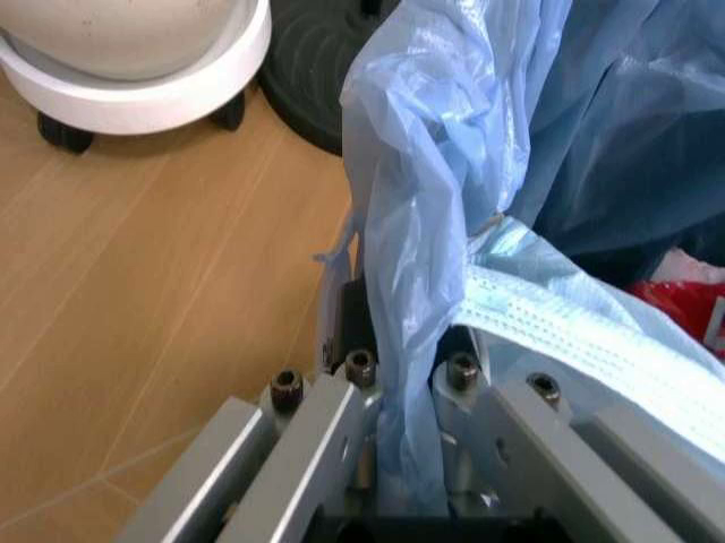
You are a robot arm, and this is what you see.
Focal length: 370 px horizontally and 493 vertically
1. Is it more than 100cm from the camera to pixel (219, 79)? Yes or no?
no
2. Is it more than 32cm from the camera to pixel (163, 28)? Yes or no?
yes
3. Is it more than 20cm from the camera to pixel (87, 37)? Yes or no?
yes
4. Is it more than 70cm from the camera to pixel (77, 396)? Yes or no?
no
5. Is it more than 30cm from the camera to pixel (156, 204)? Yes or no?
yes
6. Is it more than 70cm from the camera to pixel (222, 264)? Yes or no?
no
